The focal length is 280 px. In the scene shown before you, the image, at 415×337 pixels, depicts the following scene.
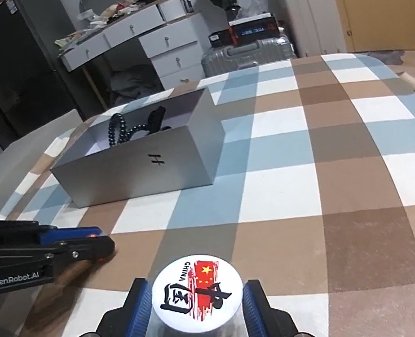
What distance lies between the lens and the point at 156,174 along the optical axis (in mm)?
262

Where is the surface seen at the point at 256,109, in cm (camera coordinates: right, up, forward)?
(6.6, 8.0, 36.2)

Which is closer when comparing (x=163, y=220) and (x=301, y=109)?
(x=163, y=220)

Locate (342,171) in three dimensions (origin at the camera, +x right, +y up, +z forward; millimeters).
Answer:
(112, 1, 212)

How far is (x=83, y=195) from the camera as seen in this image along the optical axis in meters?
0.300

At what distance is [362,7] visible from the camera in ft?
5.021

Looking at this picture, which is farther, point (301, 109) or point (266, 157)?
point (301, 109)

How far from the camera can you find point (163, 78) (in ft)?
5.648

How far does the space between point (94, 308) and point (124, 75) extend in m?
2.007

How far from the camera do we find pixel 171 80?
5.644ft

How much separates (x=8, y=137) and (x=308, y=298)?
298.5 cm

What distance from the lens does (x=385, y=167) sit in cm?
19.8

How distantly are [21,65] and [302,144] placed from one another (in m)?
2.254

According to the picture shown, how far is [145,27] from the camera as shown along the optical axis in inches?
58.93

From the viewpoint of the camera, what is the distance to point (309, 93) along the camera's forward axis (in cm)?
35.5

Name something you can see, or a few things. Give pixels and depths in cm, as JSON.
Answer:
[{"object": "badge", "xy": [196, 293], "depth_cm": 11.1}, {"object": "table", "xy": [371, 173], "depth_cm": 19.9}, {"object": "grey box", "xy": [142, 169], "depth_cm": 26.0}]

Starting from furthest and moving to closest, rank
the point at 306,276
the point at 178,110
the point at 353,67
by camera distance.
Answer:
the point at 353,67
the point at 178,110
the point at 306,276

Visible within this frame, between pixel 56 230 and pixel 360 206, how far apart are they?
247 millimetres
